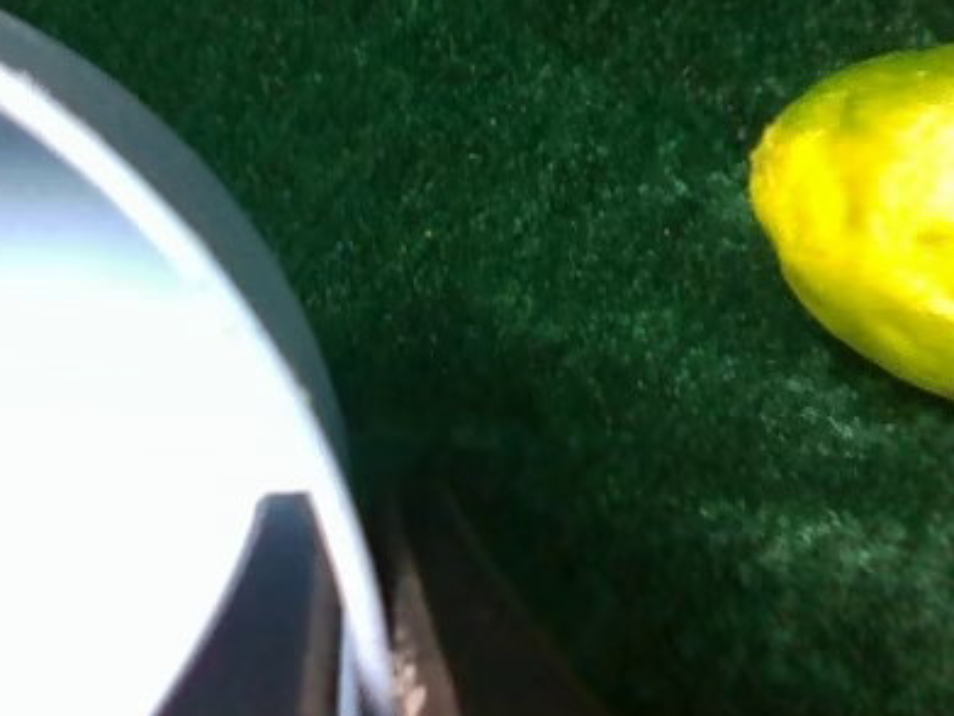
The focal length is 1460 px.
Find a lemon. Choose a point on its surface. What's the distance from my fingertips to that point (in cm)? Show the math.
Where the fingertips would meet: pixel (346, 607), depth ≈ 12.0 cm
Lemon: pixel (913, 179), depth ≈ 23.4 cm
Forward = object depth − fingertip depth = 23.4 − 12.0 = 11.4 cm
Right of the fingertips ≈ 9.4 cm
Down from the fingertips ≈ -3.9 cm
Distance = √(forward² + right² + down²) = √(11.4² + 9.4² + (-3.9)²) = 15.3 cm
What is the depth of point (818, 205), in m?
0.24
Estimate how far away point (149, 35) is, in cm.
29.7
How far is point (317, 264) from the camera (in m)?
0.30
